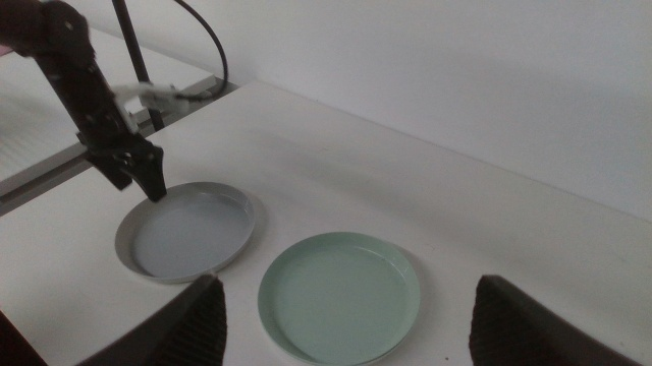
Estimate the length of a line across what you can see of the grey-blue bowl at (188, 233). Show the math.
True size ~ 18.6 cm
Opposite edges: (123, 264), (252, 200)
Apparent size = sqrt((252 - 123)**2 + (264 - 200)**2) = 144 px
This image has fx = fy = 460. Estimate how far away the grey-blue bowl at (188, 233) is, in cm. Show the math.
Distance = focal length * true size / apparent size = 460 * 18.6 / 144 = 59.4 cm
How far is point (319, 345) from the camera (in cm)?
49.1
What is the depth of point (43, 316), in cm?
54.5
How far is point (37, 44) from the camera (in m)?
0.457
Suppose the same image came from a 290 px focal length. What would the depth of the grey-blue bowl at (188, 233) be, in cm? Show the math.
Distance = focal length * true size / apparent size = 290 * 18.6 / 144 = 37.5 cm
